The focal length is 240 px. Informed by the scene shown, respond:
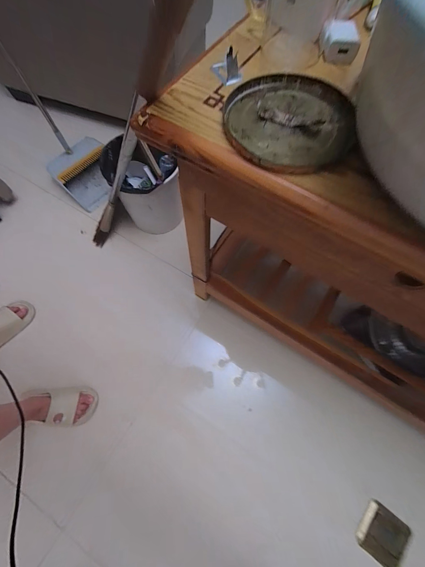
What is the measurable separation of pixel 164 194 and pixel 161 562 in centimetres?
105.9

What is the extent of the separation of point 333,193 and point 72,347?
1.018 m

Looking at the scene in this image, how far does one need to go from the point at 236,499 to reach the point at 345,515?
322mm

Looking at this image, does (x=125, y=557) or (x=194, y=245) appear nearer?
(x=194, y=245)

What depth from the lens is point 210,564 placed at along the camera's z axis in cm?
66.0

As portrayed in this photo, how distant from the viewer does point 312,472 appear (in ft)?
2.604

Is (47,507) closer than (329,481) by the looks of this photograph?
Yes

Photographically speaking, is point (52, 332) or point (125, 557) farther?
point (52, 332)

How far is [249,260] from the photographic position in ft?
2.698

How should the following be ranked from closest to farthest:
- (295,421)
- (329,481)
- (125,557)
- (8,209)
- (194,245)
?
(194,245) < (125,557) < (329,481) < (295,421) < (8,209)

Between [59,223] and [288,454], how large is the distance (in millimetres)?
1259

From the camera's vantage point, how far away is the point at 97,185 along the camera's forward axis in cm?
106.5

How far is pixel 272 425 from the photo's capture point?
35.22 inches

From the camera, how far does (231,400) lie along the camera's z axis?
95.4 cm

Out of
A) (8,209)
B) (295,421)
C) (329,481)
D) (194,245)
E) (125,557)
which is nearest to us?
(194,245)

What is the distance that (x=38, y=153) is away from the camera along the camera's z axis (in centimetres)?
151.5

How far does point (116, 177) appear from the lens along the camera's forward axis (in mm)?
652

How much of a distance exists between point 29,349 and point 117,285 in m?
0.379

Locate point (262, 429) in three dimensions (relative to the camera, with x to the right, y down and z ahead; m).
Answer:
(0.188, 0.544, 0.892)

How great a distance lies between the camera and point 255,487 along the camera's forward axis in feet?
2.580

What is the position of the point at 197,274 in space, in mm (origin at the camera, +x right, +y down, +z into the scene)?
(-44, -27, 697)

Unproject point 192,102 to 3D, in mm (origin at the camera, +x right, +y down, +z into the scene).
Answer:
(-23, -212, 281)

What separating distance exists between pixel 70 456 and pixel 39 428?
0.449ft
